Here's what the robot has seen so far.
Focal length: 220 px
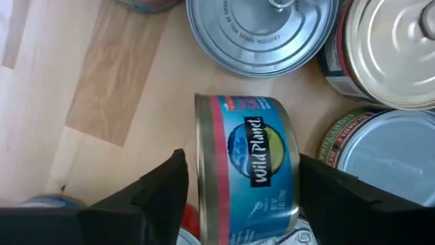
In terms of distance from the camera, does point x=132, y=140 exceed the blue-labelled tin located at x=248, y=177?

yes

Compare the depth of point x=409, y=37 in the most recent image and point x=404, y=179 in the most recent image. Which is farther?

point x=404, y=179 in the most recent image

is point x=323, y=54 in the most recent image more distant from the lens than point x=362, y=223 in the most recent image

yes

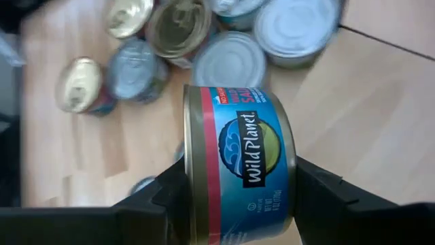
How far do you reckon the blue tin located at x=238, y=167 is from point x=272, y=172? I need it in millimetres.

approx. 14 mm

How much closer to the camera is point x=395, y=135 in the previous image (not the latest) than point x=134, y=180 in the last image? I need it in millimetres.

159 mm

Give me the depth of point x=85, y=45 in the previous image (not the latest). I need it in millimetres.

approx. 159 mm

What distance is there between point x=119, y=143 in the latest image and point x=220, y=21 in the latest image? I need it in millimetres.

approx. 224 mm

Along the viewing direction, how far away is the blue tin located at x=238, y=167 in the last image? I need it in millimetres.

approx. 82 mm

